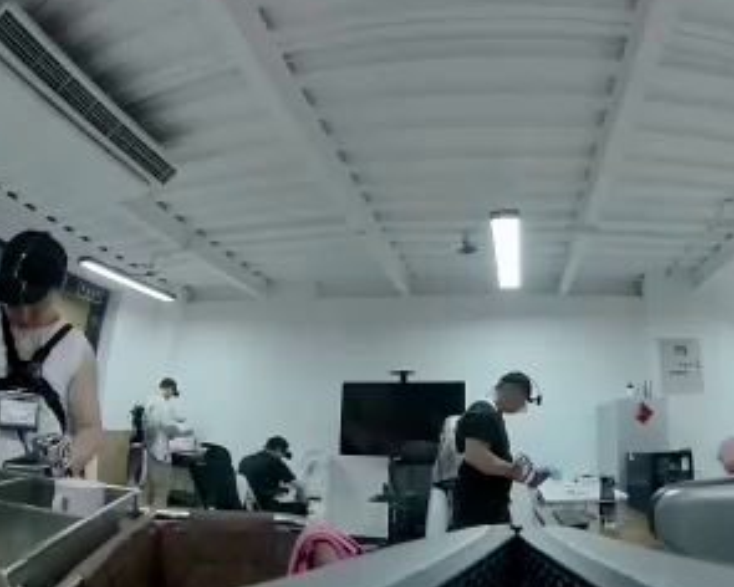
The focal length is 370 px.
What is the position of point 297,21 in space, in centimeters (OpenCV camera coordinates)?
(-47.7, -149.4, 198.9)

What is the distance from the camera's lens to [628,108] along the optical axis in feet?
5.950

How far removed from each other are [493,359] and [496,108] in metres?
2.576

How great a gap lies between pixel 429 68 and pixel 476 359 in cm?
286.9

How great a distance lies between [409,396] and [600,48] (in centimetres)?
327.1

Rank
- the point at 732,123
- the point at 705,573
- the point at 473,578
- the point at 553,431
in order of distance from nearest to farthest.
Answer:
the point at 705,573, the point at 473,578, the point at 732,123, the point at 553,431

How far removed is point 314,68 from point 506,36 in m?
1.135

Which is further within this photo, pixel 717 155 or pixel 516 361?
pixel 516 361

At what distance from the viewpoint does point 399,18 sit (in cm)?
188.6

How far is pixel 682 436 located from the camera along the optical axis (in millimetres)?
2741

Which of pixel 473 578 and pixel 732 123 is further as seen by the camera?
pixel 732 123

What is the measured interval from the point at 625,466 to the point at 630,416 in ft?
1.712

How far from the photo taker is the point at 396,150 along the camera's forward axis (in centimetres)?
275.3

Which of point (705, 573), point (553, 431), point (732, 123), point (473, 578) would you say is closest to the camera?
point (705, 573)

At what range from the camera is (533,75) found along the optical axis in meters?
1.990

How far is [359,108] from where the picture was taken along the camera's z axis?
2.479 m

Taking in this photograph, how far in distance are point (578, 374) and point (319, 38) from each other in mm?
3682

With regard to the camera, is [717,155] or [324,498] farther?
[324,498]

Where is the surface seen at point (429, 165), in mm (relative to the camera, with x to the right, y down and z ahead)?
(432, -977, 2821)

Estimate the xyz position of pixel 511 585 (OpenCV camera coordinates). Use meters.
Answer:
(0.034, 0.081, 0.081)

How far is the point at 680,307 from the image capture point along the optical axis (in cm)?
320.8

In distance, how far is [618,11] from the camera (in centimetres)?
147.9

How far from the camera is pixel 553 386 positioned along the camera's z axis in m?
3.503
